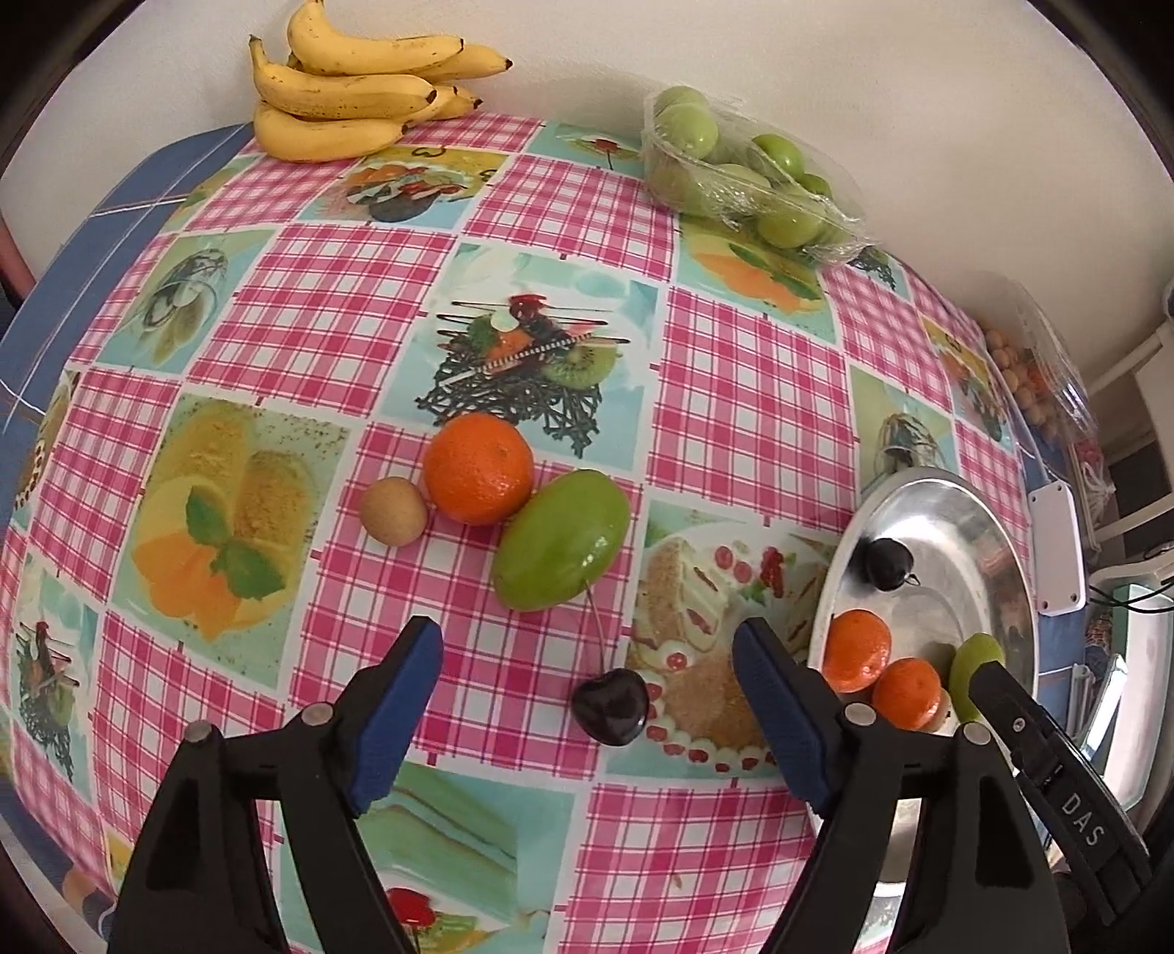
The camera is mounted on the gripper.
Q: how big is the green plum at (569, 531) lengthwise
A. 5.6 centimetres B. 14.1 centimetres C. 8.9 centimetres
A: A
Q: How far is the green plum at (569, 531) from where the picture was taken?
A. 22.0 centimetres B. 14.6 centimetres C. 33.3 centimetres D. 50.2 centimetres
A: B
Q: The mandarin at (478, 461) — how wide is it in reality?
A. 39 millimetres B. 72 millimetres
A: A
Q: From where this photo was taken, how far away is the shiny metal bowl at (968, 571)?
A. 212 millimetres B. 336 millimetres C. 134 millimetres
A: A
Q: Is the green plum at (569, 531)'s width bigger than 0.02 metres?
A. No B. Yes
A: B
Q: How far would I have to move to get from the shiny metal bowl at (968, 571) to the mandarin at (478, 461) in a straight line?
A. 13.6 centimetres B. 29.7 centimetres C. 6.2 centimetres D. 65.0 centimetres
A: B
